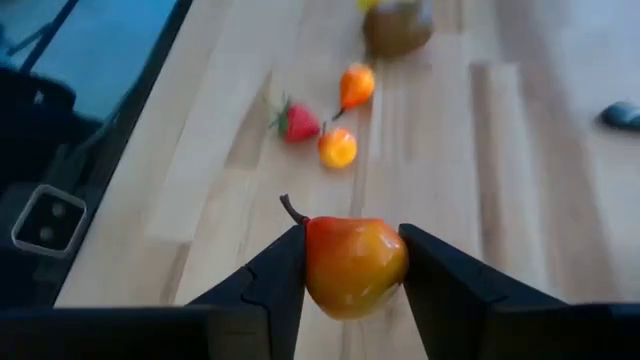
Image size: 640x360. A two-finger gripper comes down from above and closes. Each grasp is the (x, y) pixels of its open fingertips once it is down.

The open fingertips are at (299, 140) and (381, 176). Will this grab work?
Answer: No

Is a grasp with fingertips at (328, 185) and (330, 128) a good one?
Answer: Yes

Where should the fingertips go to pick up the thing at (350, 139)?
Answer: [[309, 169], [367, 143]]

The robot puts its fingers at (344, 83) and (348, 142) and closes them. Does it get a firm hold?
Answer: No

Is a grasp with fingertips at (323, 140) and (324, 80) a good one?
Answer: No

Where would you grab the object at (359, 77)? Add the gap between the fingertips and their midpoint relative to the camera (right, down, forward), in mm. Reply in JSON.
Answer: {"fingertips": [[329, 94], [384, 92]], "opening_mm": 50, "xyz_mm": [28, -80, 298]}

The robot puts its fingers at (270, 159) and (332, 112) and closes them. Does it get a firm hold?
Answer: Yes

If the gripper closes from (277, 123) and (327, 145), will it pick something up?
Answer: No

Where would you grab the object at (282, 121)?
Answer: [[266, 157], [325, 104]]

